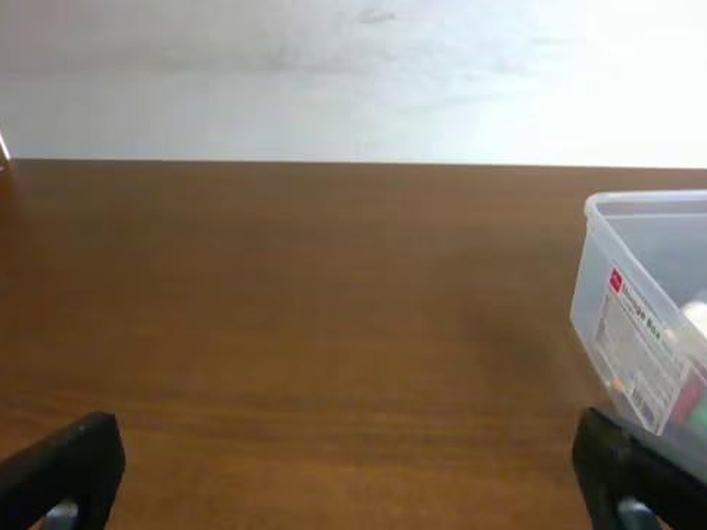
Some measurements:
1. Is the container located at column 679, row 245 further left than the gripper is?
no
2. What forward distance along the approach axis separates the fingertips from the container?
0.235 m ahead.
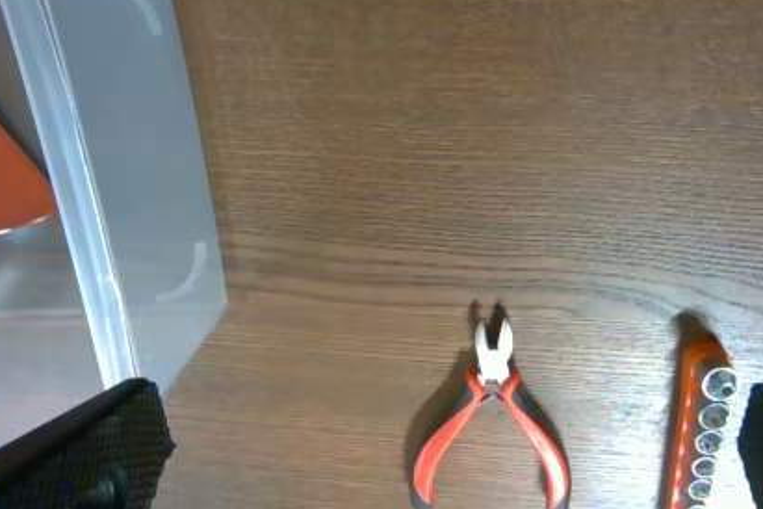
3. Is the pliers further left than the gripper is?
no
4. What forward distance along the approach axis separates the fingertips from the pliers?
0.142 m ahead.
